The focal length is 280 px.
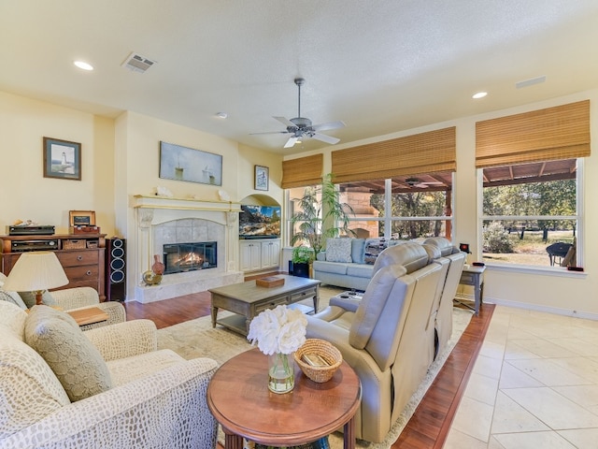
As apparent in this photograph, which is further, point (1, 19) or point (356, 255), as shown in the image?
point (356, 255)

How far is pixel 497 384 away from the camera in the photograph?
221 cm

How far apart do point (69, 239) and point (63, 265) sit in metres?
0.36

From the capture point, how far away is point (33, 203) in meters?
4.01

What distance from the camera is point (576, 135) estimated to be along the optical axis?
12.1ft

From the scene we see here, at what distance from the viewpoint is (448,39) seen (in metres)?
2.60

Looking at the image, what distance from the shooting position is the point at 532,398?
204cm

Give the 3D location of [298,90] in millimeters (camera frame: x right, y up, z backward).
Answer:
(-6, 1733, -3600)

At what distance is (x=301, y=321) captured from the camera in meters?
1.13

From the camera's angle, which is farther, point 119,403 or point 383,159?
point 383,159

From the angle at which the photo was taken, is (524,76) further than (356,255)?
No

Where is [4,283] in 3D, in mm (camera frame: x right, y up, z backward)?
(-1913, -385, -1808)

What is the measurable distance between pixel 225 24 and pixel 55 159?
140 inches

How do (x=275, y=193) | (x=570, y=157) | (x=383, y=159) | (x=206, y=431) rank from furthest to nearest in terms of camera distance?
1. (x=275, y=193)
2. (x=383, y=159)
3. (x=570, y=157)
4. (x=206, y=431)

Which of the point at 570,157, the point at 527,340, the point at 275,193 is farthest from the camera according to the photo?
the point at 275,193

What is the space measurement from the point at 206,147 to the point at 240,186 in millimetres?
1116

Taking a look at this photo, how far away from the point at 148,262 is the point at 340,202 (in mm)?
3993

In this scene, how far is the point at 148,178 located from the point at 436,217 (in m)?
5.04

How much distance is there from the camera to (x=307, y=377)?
4.01 feet

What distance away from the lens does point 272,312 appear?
1136 millimetres

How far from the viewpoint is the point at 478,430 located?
1.72m

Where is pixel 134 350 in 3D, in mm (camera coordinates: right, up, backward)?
(-1064, -811, -1797)

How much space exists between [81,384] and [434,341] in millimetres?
2411
